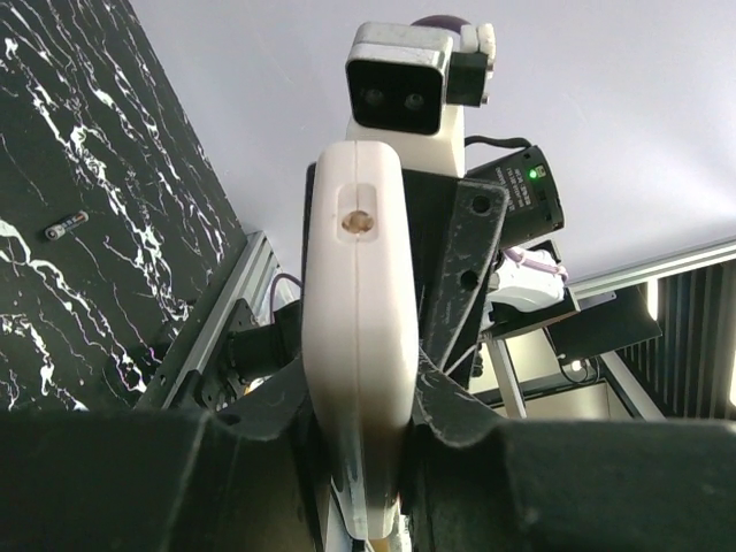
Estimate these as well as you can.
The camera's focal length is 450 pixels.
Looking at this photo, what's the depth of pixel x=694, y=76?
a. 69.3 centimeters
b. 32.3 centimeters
a
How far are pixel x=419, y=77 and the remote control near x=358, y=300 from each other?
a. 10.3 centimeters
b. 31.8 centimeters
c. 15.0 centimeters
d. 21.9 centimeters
c
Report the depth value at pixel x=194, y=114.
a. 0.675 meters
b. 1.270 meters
a
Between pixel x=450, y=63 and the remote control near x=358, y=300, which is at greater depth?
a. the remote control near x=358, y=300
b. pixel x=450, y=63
b
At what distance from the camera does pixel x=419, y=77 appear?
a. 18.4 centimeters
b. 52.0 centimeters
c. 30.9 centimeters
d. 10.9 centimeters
a
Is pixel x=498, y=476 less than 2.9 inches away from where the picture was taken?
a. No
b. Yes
b
